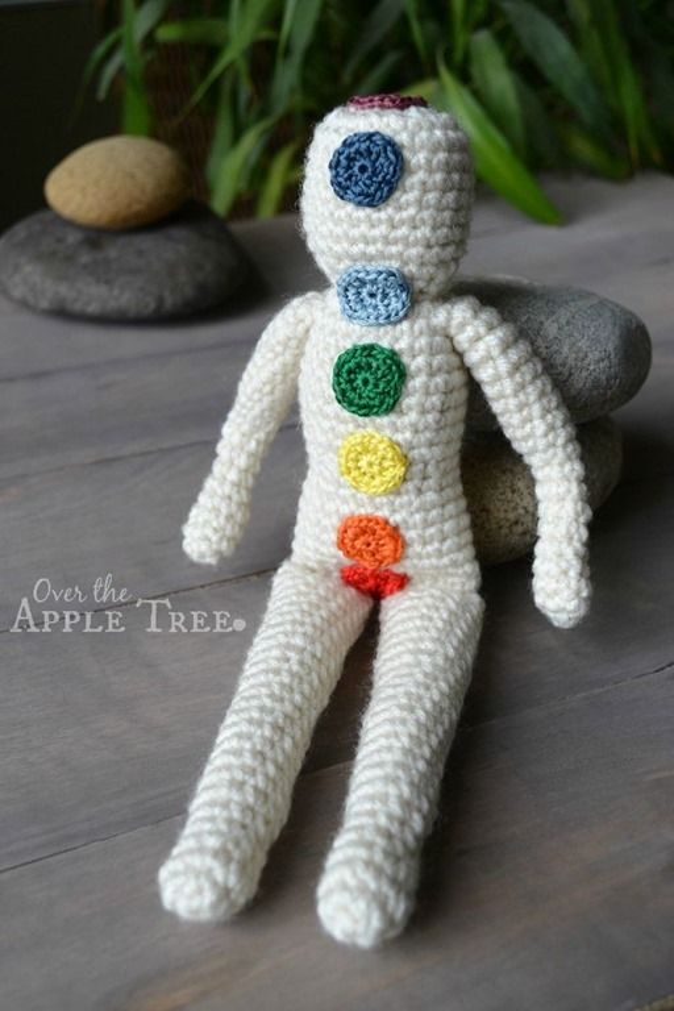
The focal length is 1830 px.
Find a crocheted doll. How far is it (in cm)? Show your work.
Position in the image: (370, 516)
Opposite edges: (324, 924), (429, 108)
Apparent span = sqrt((429 - 324)^2 + (924 - 108)^2) = 823 px
True span: about 25.1 cm
Distance = focal length * true span / apparent span = 1830 * 25.1 / 823 = 55.8 cm
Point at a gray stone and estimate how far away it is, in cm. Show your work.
Position in the image: (569, 344)
Opposite edges: (454, 290), (644, 379)
Apparent span = sqrt((644 - 454)^2 + (379 - 290)^2) = 210 px
True span: about 7.1 cm
Distance = focal length * true span / apparent span = 1830 * 7.1 / 210 = 61.9 cm
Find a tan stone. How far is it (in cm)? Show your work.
Position in the image: (516, 489)
Opposite edges: (471, 518), (620, 439)
Apparent span = sqrt((620 - 471)^2 + (518 - 439)^2) = 169 px
True span: about 5.7 cm
Distance = focal length * true span / apparent span = 1830 * 5.7 / 169 = 61.7 cm
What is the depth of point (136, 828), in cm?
52.6
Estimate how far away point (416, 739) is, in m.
0.515
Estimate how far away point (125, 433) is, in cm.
74.7
